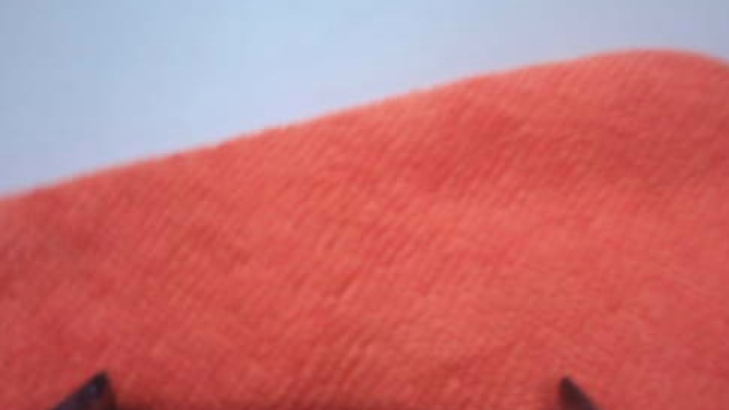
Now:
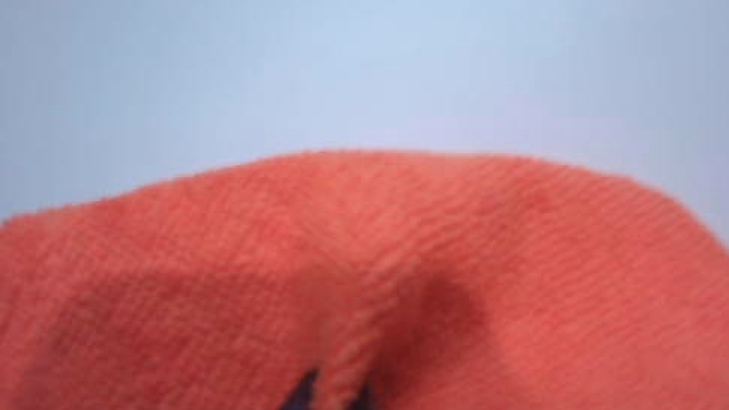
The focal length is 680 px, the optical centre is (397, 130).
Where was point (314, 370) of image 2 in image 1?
moved
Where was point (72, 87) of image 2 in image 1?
out of view
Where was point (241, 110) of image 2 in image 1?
out of view
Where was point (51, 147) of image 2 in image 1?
out of view
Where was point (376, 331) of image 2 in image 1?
moved
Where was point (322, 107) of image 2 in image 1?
out of view
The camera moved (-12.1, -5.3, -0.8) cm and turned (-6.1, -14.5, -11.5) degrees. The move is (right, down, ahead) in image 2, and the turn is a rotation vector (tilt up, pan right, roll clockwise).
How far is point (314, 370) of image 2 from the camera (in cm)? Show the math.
In image 1: it moved, so can't triangulate
Depth ~ 10.0 cm
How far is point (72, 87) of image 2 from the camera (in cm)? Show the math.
In image 1: out of view, so can't triangulate
Depth ~ 20.1 cm
